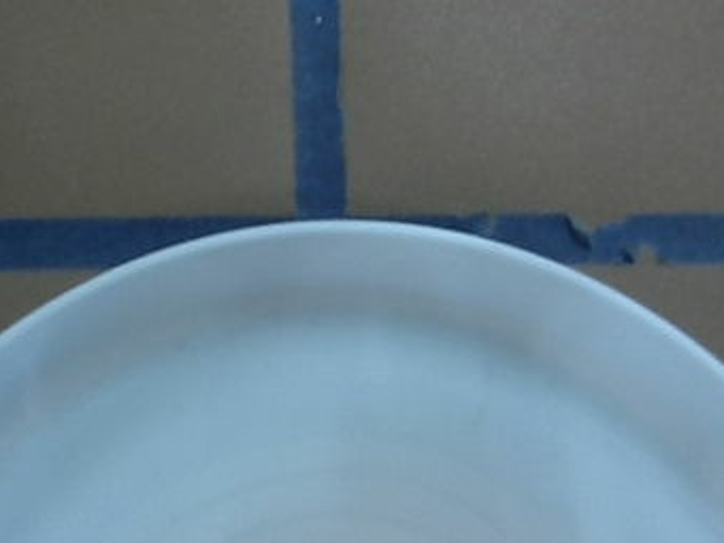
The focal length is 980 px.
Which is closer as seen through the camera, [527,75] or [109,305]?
[109,305]

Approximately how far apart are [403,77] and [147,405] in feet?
0.258

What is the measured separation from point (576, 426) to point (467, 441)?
19mm

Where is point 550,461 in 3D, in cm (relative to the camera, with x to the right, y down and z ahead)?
(3.2, 3.3, 17.8)

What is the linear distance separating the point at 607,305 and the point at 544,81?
0.048 metres

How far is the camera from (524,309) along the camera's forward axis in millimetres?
173

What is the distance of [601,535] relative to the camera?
0.586ft

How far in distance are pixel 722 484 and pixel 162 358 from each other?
98 mm

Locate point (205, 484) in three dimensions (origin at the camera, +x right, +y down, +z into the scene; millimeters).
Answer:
(-27, 37, 173)

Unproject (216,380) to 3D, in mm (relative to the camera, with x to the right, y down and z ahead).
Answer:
(-25, 19, 172)

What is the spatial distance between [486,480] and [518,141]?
0.063 metres

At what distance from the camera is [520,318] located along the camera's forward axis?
17.4cm

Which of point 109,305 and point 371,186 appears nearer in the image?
point 109,305

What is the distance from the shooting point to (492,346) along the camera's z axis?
0.576ft

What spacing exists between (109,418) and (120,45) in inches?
2.79

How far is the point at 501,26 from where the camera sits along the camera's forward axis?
0.636 ft

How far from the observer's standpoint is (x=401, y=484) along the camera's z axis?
0.177 meters

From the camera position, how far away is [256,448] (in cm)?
17.4

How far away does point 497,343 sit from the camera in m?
0.176

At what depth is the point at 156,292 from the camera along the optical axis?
0.539 feet

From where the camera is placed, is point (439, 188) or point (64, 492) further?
point (439, 188)
